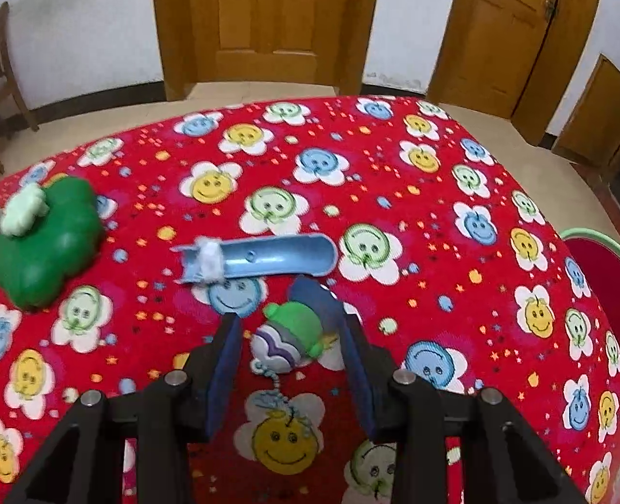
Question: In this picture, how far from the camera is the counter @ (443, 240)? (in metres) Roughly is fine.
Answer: 0.17

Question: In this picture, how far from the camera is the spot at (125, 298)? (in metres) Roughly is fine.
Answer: 0.13

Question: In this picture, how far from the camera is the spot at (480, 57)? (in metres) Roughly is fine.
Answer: 1.28

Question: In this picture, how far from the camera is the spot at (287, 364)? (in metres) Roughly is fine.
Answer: 0.11

